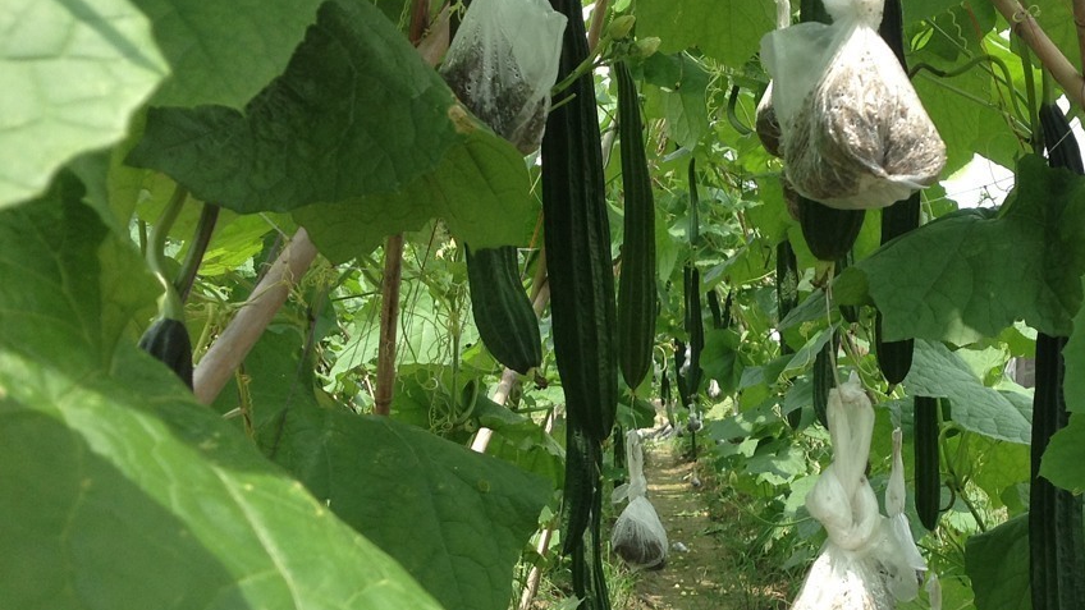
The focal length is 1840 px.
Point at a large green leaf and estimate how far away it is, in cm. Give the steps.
Pixel: (314, 122)
Endpoints: (132, 161), (443, 82)
Span in the image = √((443 - 132)² + (161 - 82)²) = 321 px
Physical span ≈ 21.7 cm
Distance = focal length × physical span / span in the image = 1840 × 21.7 / 321 = 124.4 cm
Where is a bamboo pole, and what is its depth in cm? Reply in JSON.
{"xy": [397, 241], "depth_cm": 175.6}
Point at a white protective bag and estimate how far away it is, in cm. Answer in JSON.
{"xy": [843, 564], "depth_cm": 195.5}
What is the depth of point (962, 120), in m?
2.169
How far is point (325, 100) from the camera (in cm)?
124.3
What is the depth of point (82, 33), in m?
0.874
